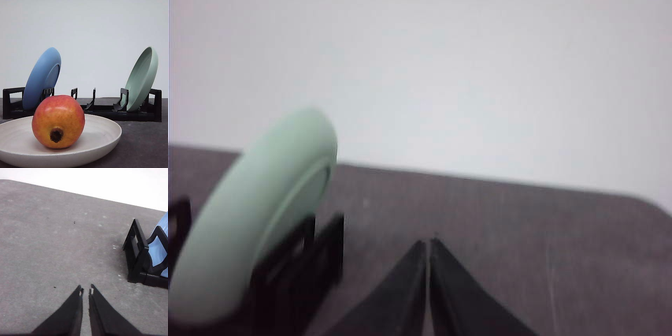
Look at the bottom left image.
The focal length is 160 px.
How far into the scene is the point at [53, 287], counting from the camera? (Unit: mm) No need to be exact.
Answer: 259 mm
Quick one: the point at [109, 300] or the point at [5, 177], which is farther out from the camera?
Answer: the point at [5, 177]
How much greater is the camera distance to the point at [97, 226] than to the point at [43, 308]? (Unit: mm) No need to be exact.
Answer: 235 mm
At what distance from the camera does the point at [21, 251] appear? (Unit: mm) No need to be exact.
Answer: 315 mm
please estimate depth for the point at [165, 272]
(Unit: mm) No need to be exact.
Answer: 289 mm
